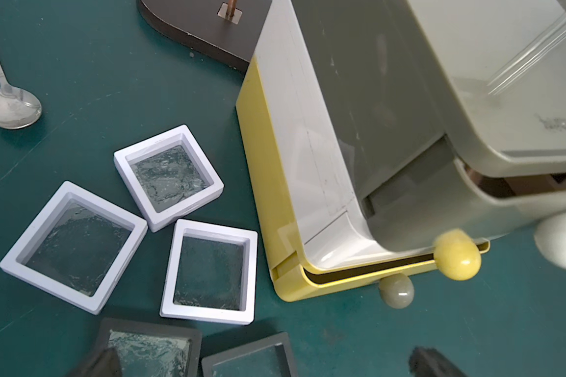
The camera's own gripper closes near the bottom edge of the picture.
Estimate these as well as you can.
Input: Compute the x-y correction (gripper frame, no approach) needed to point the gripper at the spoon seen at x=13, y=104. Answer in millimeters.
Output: Left by 204 millimeters, then up by 21 millimeters.
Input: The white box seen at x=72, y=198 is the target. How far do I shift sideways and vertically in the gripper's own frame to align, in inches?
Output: Left by 5.8 inches, then down by 1.4 inches.
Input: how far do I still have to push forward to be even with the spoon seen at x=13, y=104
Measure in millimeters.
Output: 202 millimeters.
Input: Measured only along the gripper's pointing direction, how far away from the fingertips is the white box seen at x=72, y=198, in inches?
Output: 6.2 inches.
